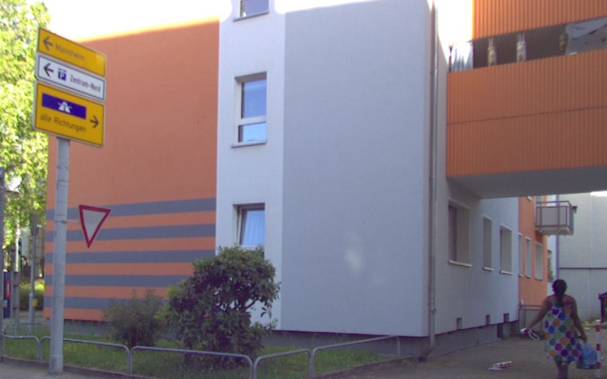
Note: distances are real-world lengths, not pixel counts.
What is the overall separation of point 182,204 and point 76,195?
11.2 feet

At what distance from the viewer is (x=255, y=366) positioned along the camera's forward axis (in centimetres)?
992

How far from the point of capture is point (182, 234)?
15.1m

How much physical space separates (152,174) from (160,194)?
53 centimetres

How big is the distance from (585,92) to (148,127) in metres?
9.21

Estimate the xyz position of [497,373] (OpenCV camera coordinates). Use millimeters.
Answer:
(3170, 2974, 11351)

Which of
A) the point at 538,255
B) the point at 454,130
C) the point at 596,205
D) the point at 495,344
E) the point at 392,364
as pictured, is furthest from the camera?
the point at 596,205

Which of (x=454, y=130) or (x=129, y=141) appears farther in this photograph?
(x=129, y=141)

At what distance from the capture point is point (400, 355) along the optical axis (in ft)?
40.9

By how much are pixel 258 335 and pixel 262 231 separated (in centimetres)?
485

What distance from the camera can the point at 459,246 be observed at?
16461 mm

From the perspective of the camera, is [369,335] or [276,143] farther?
[276,143]

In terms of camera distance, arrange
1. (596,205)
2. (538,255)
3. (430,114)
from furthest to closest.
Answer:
(596,205), (538,255), (430,114)

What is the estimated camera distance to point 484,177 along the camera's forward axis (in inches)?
579

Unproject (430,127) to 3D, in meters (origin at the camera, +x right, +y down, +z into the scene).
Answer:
(2.38, -1.14, 13.49)

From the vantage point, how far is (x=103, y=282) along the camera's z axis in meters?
16.0

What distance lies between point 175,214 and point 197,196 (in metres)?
0.72

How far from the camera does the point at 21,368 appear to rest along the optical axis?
1076 cm

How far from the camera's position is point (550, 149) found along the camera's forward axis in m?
13.6

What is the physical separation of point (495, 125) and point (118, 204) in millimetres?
8629

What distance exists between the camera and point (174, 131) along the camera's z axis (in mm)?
15537

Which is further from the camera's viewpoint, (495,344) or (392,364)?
(495,344)

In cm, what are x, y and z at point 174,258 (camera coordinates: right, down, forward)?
(-295, 153, 1510)
